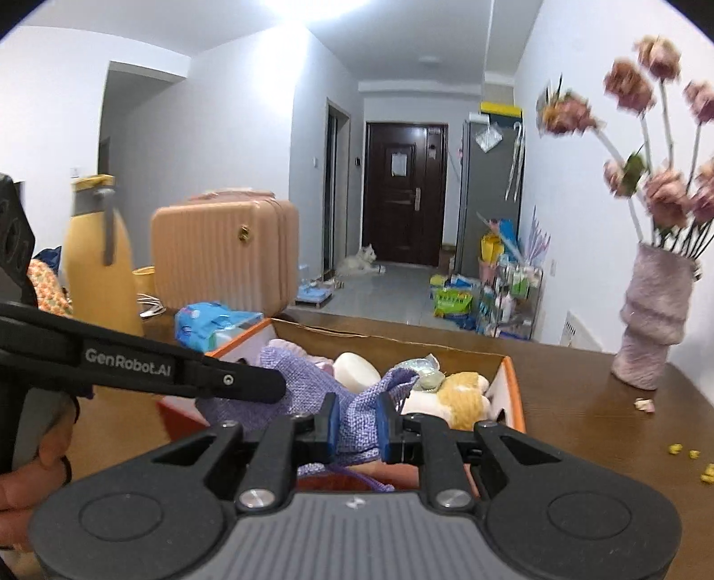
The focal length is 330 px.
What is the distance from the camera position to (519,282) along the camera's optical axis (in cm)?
179.3

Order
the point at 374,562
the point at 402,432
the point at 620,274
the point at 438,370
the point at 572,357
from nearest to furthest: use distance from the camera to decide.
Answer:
the point at 374,562 → the point at 402,432 → the point at 438,370 → the point at 572,357 → the point at 620,274

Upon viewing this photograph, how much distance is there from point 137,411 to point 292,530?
1.343ft

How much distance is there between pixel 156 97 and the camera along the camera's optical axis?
2841 millimetres

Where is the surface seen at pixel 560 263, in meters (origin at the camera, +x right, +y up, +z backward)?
(1.066, 0.164, -1.522)

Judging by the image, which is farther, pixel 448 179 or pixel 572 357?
pixel 448 179

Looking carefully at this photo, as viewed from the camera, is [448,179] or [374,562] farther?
[448,179]

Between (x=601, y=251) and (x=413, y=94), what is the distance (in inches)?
160.60

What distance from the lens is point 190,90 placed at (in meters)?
2.72

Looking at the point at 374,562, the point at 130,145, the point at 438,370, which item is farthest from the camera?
the point at 130,145

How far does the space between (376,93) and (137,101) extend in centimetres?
325.0

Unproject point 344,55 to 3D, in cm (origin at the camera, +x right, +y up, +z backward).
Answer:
(-14.7, 274.7, -317.9)

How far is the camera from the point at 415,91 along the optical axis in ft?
13.18

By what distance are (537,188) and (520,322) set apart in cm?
99.1

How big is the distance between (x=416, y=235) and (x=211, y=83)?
3357 millimetres

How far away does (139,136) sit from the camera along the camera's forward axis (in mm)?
3021

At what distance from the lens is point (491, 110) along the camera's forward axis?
2610 mm

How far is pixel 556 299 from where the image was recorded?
1522 mm

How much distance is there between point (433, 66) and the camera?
130.10 inches

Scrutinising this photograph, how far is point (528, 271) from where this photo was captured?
1.83 meters

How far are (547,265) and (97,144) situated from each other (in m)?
3.55

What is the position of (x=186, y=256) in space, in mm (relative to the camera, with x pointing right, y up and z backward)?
(-331, 71, -592)

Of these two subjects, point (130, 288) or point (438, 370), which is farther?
point (130, 288)
